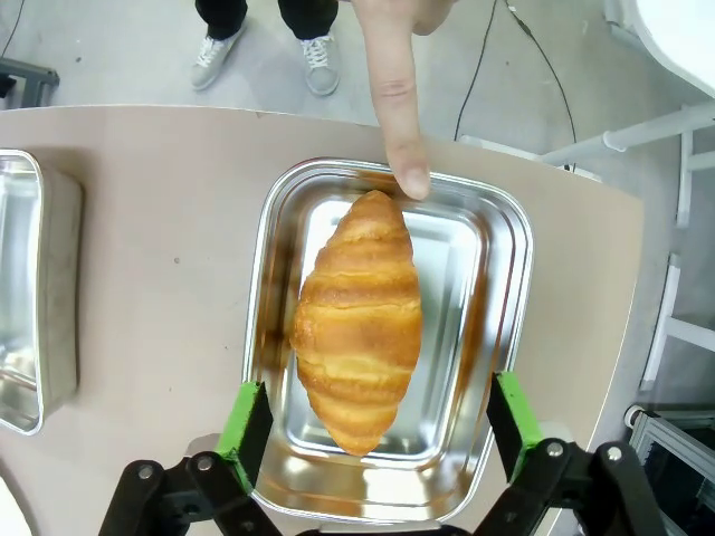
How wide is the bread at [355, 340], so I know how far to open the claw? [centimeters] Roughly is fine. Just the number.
6
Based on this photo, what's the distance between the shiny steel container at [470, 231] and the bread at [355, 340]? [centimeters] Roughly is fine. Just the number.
9
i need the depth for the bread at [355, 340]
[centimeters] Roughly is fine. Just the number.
19
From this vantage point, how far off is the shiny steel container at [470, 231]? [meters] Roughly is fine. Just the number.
0.23
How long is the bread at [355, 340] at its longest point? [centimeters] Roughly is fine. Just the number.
13
